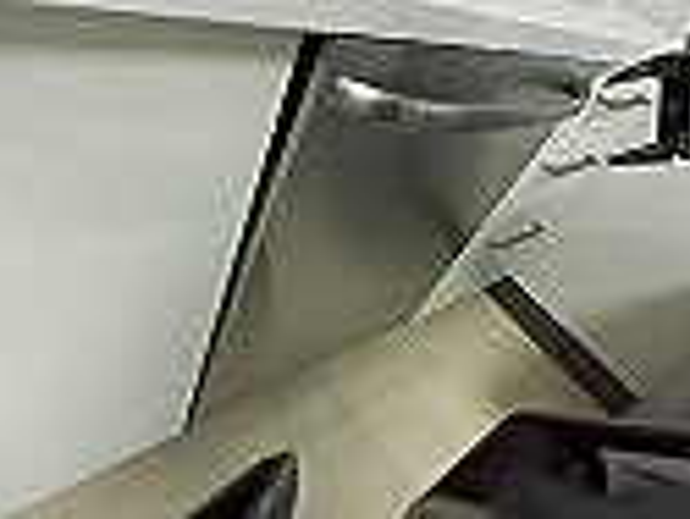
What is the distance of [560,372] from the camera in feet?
4.935

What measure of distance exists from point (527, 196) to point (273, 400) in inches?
28.75

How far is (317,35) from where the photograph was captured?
1.428 ft

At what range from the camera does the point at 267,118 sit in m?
0.474

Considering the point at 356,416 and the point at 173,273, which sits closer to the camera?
the point at 173,273

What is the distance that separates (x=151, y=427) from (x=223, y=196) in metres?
0.504

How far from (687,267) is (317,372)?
3.120ft

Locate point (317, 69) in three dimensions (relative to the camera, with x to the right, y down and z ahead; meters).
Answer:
(-0.024, -0.169, 0.445)

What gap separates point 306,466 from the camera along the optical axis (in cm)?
102.9

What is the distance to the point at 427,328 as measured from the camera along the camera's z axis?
144.4cm

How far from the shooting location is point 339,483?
103.5 cm

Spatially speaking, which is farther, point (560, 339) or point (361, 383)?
point (560, 339)

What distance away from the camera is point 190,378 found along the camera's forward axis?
0.802 meters

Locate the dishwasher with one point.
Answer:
(383, 207)

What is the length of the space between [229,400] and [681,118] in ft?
2.709

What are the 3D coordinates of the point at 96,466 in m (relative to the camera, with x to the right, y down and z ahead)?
(-0.393, 0.329, 0.811)

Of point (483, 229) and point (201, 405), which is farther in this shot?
point (483, 229)

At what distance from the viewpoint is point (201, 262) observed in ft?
1.921
